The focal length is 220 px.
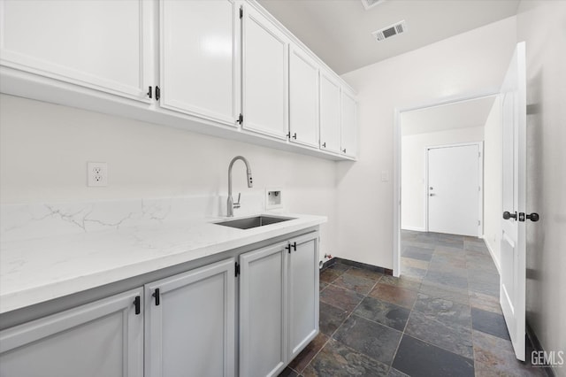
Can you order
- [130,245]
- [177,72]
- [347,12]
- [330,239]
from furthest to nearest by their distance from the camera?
[330,239], [347,12], [177,72], [130,245]

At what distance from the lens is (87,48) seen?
85 cm

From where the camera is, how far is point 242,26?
1413mm

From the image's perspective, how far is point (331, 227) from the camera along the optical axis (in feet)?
9.96

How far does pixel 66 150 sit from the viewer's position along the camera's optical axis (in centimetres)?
104

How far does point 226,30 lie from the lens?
131 centimetres

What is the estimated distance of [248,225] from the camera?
178 centimetres

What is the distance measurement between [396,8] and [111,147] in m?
2.47

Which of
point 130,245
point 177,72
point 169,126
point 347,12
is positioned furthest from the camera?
point 347,12

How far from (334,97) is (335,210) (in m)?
1.50

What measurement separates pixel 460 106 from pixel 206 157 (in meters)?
4.16

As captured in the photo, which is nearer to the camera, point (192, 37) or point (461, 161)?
point (192, 37)

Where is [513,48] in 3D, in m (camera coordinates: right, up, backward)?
(2.20, 1.34, -2.10)

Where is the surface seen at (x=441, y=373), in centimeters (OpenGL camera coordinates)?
(96, -111, -133)

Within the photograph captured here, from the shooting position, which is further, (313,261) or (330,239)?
(330,239)

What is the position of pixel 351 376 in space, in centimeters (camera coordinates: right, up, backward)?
(41, -111, -131)

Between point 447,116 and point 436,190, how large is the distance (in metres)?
1.87

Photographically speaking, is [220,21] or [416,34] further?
[416,34]

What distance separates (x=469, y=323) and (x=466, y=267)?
153cm

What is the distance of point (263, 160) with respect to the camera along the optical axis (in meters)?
2.04

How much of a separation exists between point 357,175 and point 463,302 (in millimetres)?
1704

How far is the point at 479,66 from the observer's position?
7.33 ft

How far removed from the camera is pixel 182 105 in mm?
1127
